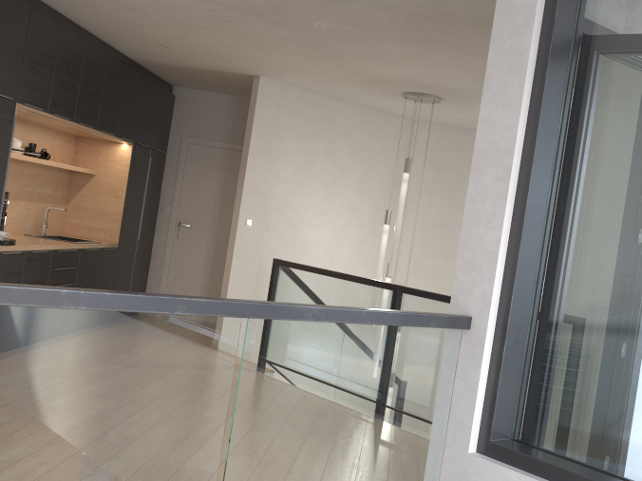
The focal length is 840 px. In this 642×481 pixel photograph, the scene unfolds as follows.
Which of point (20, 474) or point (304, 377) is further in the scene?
point (304, 377)

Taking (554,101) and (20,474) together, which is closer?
(20,474)

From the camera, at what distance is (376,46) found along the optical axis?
6.11m

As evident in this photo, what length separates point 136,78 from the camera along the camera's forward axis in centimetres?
851

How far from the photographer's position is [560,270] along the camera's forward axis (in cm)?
310

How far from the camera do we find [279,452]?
2.70 meters

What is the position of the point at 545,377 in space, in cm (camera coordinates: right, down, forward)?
(83, 51, 310)

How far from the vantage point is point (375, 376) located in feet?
9.61

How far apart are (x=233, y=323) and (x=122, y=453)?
1.57 ft

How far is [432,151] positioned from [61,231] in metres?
4.16

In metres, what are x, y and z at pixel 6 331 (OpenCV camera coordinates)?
(-0.78, 0.23, 2.11)

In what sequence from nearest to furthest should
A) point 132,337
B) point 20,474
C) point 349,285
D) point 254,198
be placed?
point 20,474
point 132,337
point 349,285
point 254,198

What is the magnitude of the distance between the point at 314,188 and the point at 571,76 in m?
5.73

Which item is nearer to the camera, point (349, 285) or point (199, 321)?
point (199, 321)

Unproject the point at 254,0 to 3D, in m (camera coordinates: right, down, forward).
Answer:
(-0.42, -1.52, 5.34)

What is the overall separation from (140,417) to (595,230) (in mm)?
1708

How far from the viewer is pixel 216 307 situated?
2.46 m

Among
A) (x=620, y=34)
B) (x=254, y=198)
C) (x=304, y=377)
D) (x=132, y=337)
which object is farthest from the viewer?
(x=254, y=198)

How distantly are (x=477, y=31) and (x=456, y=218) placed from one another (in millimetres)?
4540

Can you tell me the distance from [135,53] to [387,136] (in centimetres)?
288

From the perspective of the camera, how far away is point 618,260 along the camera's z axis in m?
2.92

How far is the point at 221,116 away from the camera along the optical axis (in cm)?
987

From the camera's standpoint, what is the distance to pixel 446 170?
379 inches
